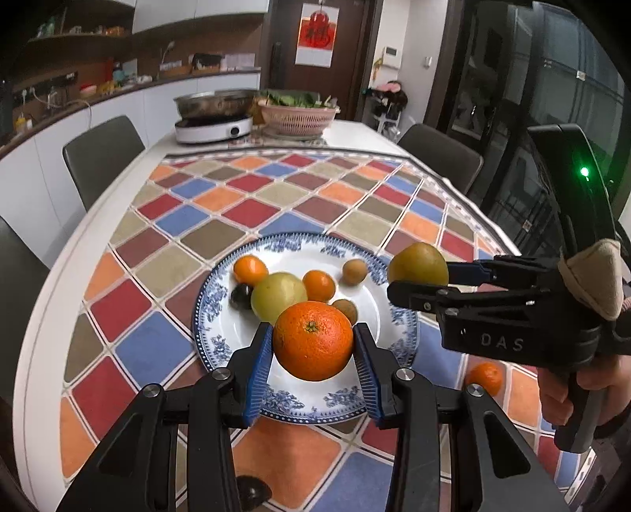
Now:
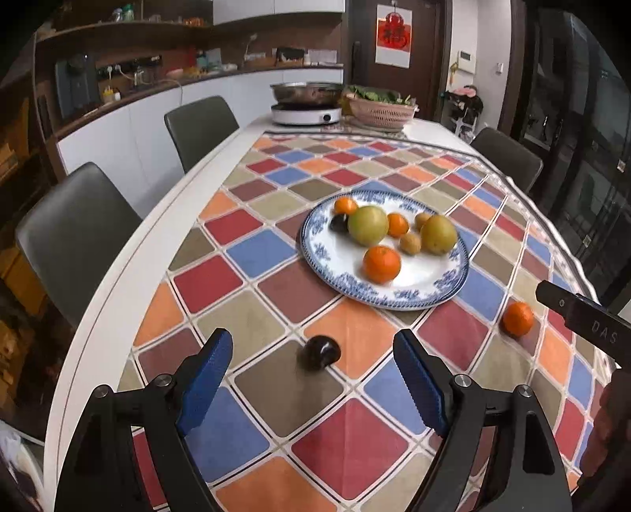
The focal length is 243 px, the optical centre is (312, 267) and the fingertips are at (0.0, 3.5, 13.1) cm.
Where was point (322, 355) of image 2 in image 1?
[251, 501]
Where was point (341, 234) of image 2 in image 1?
[246, 312]
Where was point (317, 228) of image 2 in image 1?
[213, 309]
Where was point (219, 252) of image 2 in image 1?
[108, 353]
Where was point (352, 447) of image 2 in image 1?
out of view
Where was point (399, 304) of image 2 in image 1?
[334, 416]
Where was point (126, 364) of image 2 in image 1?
out of view
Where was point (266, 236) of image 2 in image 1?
[156, 323]
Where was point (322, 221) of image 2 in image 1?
[219, 297]
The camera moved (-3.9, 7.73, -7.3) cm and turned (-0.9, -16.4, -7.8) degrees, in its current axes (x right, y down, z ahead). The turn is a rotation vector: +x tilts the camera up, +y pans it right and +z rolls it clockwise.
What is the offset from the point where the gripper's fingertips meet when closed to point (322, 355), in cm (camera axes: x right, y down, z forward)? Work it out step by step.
Same point in image 1: (251, 501)
Lens distortion: too large to triangulate
Estimated depth ≈ 18.2 cm
Right of the camera ≈ 0.8 cm
Down from the camera ≈ 6.8 cm
Offset = (right, down, depth) - fingertips = (0.8, 6.8, 18.2) - (0.0, 3.5, 13.1) = (0.8, 3.3, 5.1) cm
If I closed now, would that point be between the fingertips? no
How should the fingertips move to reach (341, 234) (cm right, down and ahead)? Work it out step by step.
Same point in image 1: (246, 312)
Lens distortion: small
Without the rotation = (246, 312) rotated by (0.9, 16.4, 7.8) degrees = (312, 302)
Disparity in y = 302 - 234 = 68 px
Pixels from centre = 302 - 267 = 35 px
Depth = (focal length * move down - pixels from centre * move ahead) / disparity = (243 * 7.73 - 35 * (-7.3)) / 68 = (1878.39 - (-255.5)) / 68 = 2133.89 / 68 = 31.4 cm
Right of the camera = (x - centre x) * depth / focal length = (341 - 312) * 31.4 / 243 = 3.7 cm
Down from the camera = (y - centre y) * depth / focal length = (234 - 267) * 31.4 / 243 = -4.3 cm
Offset = (right, down, depth) - fingertips = (3.7, -4.3, 31.4) - (0.0, 3.5, 13.1) = (3.7, -7.8, 18.3) cm
If I closed now, would that point be between the fingertips? no
